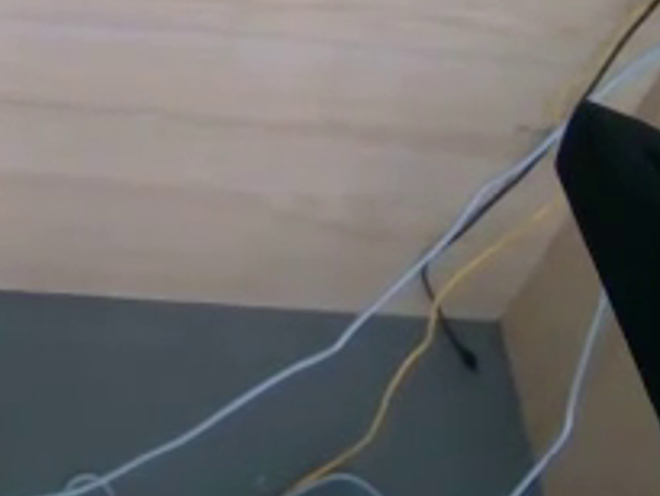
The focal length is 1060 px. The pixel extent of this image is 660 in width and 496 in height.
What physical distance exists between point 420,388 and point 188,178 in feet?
1.350

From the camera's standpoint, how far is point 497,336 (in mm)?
1478

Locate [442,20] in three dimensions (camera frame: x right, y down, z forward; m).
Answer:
(0.106, -0.220, 1.078)

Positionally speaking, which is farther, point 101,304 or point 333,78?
point 101,304

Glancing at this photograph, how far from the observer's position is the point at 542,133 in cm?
122.2

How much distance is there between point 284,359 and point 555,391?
0.313 metres

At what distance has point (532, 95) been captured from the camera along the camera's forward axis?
1.178m

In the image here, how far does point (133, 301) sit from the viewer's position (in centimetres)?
137.5

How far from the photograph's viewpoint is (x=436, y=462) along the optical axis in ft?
4.456

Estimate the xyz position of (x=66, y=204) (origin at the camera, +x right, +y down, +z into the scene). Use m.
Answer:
(-0.303, -0.048, 1.222)

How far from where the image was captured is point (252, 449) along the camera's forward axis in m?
1.302

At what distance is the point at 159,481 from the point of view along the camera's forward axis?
4.103ft

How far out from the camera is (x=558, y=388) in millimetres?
1350

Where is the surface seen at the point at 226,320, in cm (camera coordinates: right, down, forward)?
(-13.2, 9.4, 139.4)

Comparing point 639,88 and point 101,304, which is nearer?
point 639,88

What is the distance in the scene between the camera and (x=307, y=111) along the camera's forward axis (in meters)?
1.151

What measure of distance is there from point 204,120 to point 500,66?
0.992ft

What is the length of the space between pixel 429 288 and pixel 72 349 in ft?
1.493

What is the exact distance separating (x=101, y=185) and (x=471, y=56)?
1.380ft

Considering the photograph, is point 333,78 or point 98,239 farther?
point 98,239

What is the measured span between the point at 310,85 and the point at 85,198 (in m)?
0.297
